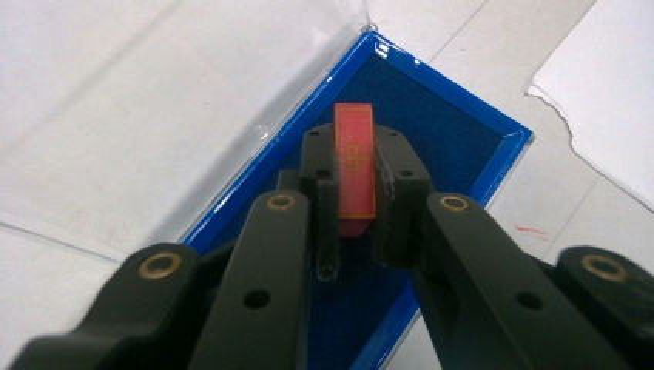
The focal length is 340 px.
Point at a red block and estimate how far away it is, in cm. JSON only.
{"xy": [355, 165], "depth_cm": 10.3}
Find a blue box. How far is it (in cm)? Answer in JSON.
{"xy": [469, 131], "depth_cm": 13.7}
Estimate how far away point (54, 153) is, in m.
0.149
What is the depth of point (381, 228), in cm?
9.2
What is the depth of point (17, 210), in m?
0.142
